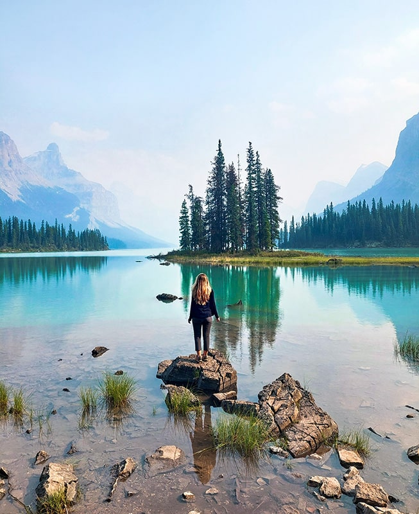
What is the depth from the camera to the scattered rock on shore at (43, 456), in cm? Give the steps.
Opposite edges: (35, 456), (49, 456)
Physical size across the view ≈ 29.8 cm
Size in pixels = 49 − 35 = 14 px
Focal length ≈ 370 px
Distance = focal length × physical size / size in pixels = 370 × 29.8 / 14 = 787.6 cm
